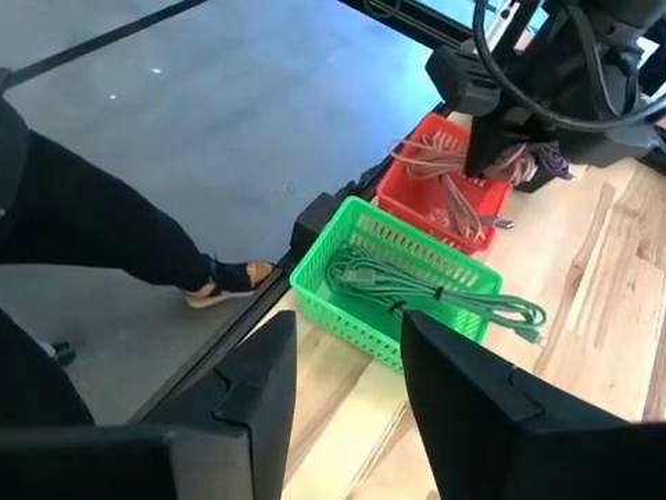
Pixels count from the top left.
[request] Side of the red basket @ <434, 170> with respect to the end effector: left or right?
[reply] Looks like right.
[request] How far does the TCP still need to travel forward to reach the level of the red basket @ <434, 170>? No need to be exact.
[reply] The red basket @ <434, 170> is 38 centimeters ahead.
